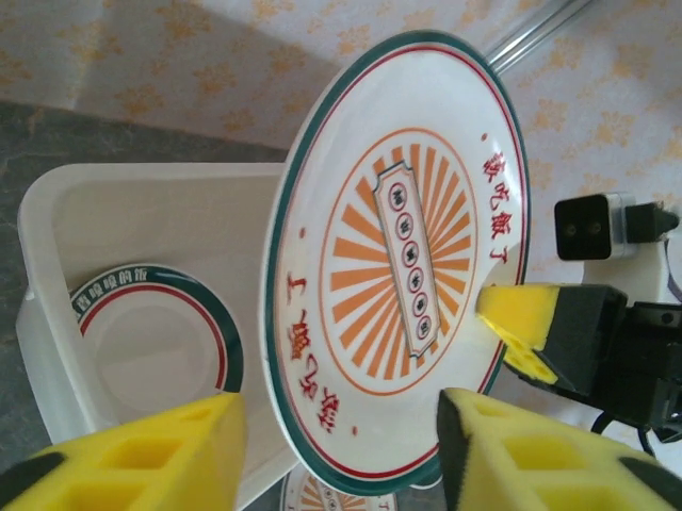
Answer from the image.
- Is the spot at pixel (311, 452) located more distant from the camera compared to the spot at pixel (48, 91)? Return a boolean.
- False
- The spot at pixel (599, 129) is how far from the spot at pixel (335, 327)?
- Estimated: 66.8 cm.
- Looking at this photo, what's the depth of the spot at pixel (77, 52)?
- That's 41.6 cm.
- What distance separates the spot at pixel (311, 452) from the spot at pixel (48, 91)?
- 49.1 cm
